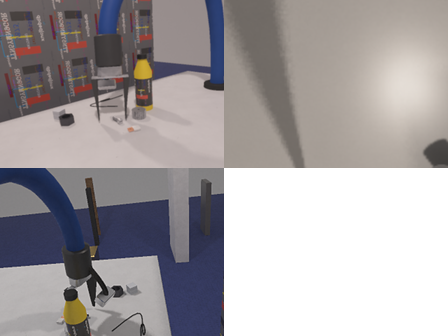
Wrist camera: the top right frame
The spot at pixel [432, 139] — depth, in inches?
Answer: 3.4 in.
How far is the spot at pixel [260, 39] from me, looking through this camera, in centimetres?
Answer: 8.2 cm.
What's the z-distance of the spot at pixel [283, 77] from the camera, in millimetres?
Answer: 85 mm.
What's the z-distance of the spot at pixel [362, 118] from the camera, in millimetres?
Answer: 87 mm.
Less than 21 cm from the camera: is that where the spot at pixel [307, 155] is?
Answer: Yes.
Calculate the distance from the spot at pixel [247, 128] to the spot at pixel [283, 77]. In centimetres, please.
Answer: 2.1 cm.
